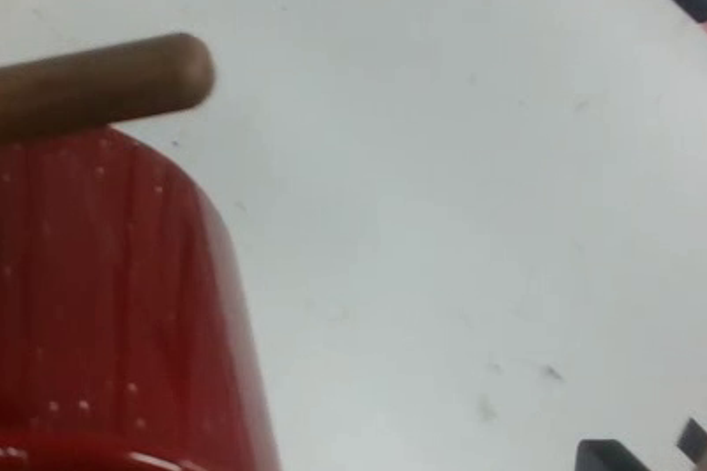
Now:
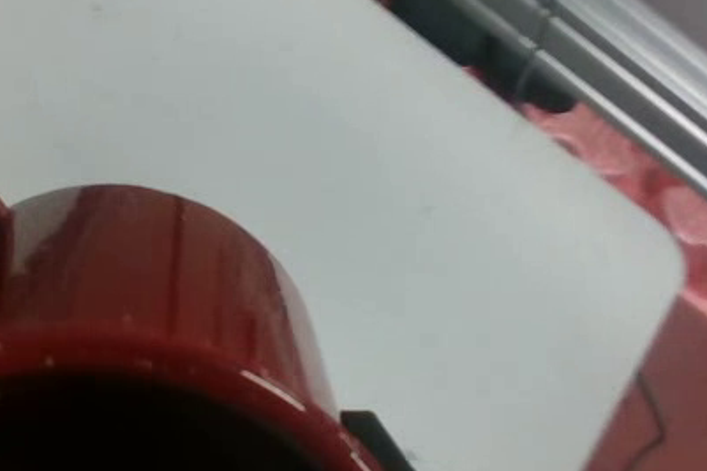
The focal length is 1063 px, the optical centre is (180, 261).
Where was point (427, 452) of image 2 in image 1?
[563, 369]
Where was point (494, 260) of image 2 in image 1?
[647, 168]
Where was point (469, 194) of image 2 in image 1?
[625, 94]
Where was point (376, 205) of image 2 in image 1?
[523, 98]
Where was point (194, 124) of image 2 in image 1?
out of view
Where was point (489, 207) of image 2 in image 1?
[645, 109]
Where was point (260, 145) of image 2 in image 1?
[401, 22]
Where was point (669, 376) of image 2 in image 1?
out of view
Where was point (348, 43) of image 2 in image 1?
out of view
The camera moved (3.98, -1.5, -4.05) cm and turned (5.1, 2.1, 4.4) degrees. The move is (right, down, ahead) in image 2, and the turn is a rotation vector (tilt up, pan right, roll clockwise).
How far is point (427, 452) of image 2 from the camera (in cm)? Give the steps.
Same point in image 1: (563, 369)
Lens distortion: small
Corrected for the turn = (563, 369) rotated by (-5.1, -2.1, -4.4) degrees = (535, 435)
Disparity in x = 535 - 427 = 108 px
Pixels from centre = 535 - 180 = 355 px
Depth = (focal length × move right - pixels from centre × move ahead) / disparity = (1063 × 3.98 - 355 × (-4.05)) / 108 = (4230.74 - (-1437.75)) / 108 = 5668.49 / 108 = 52.5 cm
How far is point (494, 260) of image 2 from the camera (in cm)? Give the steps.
Same point in image 1: (647, 168)
Lens distortion: small
Corrected for the turn = (647, 168) rotated by (-5.1, -2.1, -4.4) degrees = (594, 230)
Disparity in x = 594 - 494 = 100 px
Pixels from centre = 594 - 180 = 414 px
Depth = (focal length × move right - pixels from centre × move ahead) / disparity = (1063 × 3.98 - 414 × (-4.05)) / 100 = (4230.74 - (-1676.7)) / 100 = 5907.44 / 100 = 59.1 cm
